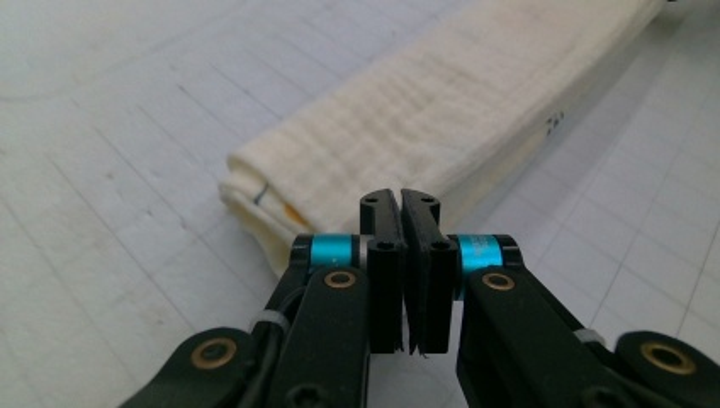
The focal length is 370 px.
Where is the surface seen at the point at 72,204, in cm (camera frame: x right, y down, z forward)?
(-10.6, 0.0, 13.4)

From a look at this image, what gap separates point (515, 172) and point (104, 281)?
15.9 centimetres

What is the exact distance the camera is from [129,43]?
0.603 ft

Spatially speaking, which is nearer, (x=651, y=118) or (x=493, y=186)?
(x=493, y=186)

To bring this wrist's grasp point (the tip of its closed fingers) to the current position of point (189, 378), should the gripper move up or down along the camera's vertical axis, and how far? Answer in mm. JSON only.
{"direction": "down", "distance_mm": 17}

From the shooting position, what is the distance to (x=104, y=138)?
5.95 inches

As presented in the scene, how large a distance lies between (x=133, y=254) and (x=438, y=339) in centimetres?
10.5

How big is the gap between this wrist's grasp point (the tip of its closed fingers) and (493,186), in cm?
5.7

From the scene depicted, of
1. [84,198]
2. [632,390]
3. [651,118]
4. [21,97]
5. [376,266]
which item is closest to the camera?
[632,390]

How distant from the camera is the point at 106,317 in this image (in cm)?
11.4

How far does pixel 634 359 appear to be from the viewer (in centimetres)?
5.3

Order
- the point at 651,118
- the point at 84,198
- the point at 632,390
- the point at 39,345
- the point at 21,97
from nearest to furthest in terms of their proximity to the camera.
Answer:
the point at 632,390, the point at 39,345, the point at 84,198, the point at 21,97, the point at 651,118

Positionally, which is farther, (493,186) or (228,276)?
(493,186)

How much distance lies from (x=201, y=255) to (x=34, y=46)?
0.488 feet

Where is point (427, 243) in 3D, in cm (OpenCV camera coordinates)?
(1.4, 0.9, 7.9)

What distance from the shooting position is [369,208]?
98 millimetres

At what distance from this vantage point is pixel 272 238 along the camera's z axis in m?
0.112

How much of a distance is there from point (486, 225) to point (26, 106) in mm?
197

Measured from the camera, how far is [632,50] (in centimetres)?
21.2

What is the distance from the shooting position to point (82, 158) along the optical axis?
0.145m

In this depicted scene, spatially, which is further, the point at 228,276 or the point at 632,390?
the point at 228,276

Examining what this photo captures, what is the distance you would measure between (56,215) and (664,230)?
0.759 feet

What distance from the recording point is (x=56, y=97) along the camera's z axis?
161 millimetres

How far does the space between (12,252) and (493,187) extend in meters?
0.173

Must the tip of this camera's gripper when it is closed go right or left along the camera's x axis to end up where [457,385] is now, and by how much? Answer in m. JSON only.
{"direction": "right", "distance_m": 0.020}

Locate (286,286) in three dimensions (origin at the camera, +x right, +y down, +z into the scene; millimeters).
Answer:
(-15, 17, 76)

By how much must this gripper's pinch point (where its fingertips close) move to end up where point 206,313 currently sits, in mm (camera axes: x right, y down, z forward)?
(-58, 27, 3)
